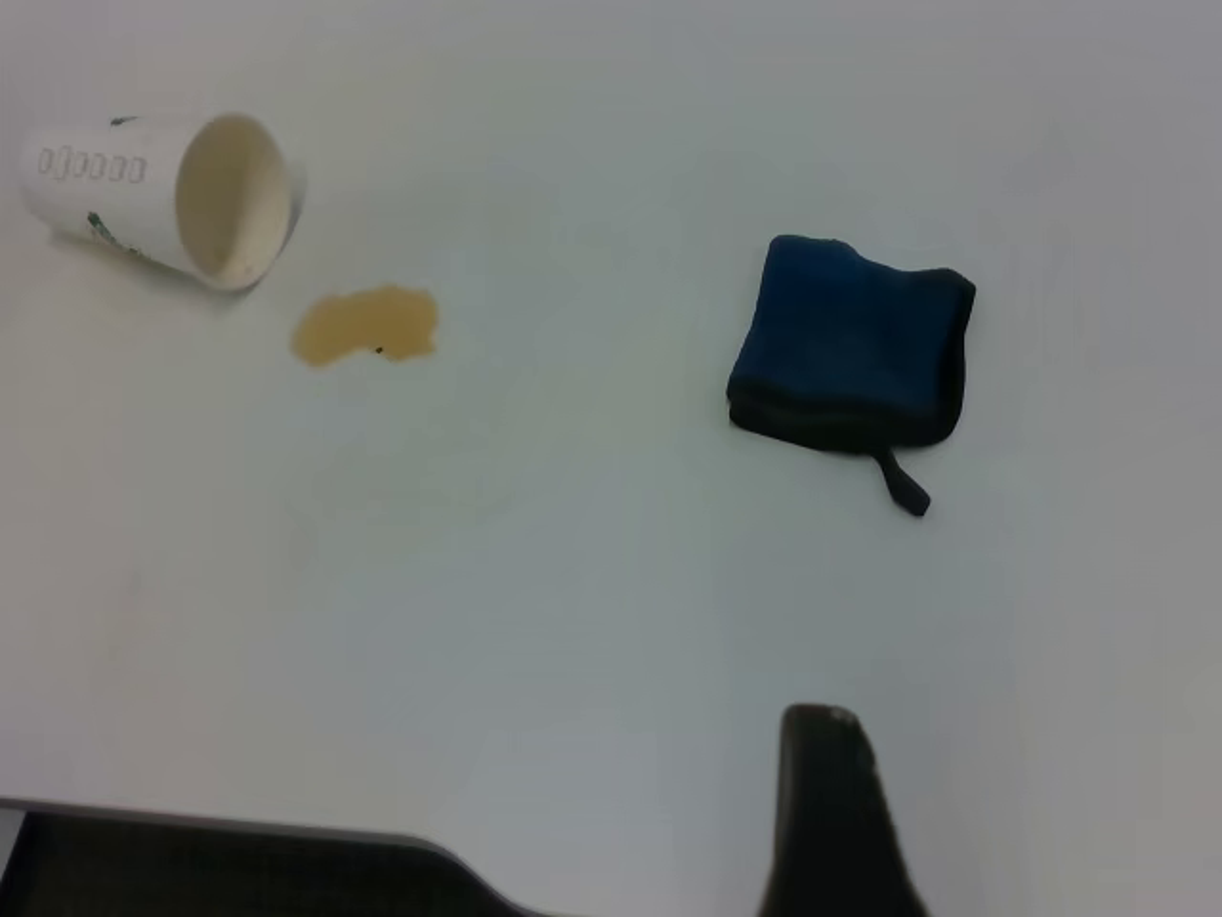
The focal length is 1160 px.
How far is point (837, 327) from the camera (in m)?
0.557
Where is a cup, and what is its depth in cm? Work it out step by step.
Position in the image: (188, 195)
Edge pixels: (152, 119), (159, 262)
Apparent span = √((159 − 152)² + (262 − 119)²) = 143 px
Real span ≈ 6.9 cm
Distance = focal length × real span / apparent span = 1160 × 6.9 / 143 = 56.0 cm
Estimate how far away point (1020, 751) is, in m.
0.460
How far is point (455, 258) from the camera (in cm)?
62.2
